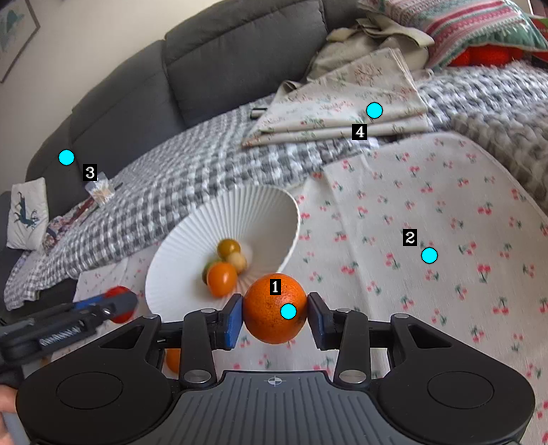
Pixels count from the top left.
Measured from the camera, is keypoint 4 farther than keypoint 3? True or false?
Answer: false
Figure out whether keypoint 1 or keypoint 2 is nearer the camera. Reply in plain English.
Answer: Keypoint 1 is in front.
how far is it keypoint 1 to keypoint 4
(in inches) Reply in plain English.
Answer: It comes to 14.4in.
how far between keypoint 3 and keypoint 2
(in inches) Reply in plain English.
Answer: ~55.4in
